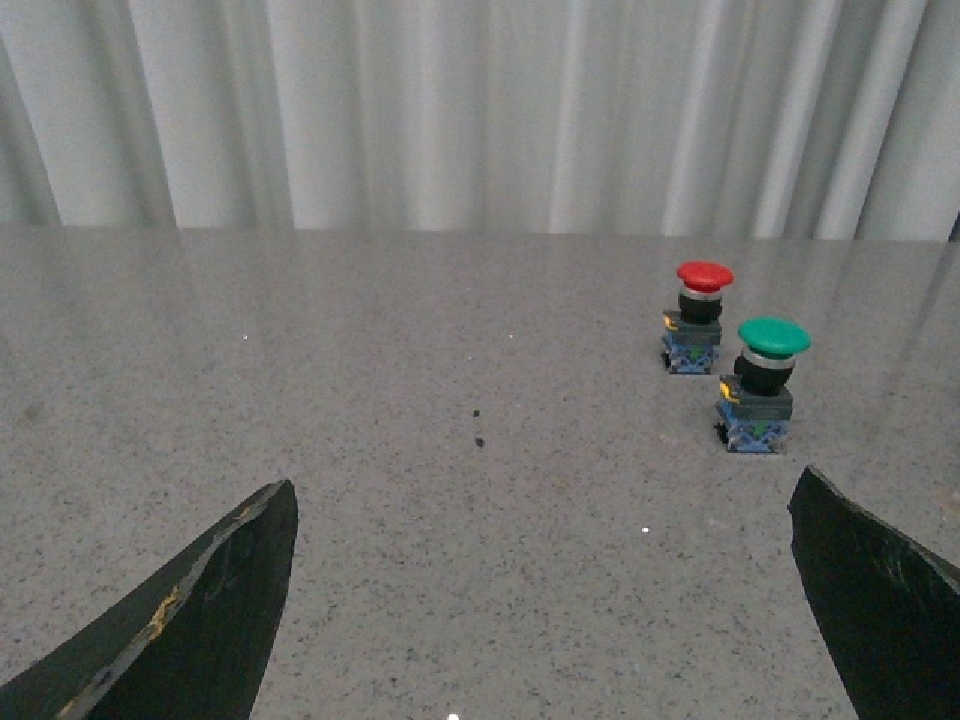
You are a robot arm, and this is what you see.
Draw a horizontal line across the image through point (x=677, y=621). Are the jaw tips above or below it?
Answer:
above
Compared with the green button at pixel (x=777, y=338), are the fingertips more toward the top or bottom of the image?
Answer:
bottom
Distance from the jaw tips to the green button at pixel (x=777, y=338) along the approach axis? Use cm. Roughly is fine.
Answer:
21
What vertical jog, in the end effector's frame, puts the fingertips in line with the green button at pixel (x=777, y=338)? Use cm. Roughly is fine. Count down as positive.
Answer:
8
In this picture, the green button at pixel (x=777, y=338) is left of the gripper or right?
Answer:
right
